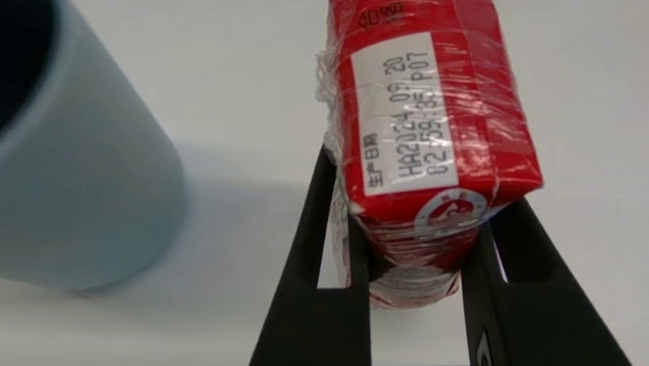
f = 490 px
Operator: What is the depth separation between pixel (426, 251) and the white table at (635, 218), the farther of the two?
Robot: about 4.4 in
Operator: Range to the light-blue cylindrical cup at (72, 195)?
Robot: about 4.9 in
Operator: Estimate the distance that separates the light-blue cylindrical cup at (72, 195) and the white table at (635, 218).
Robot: about 8.2 in
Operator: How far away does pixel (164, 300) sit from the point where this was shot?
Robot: about 7.5 in
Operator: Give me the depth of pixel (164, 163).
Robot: about 7.0 in
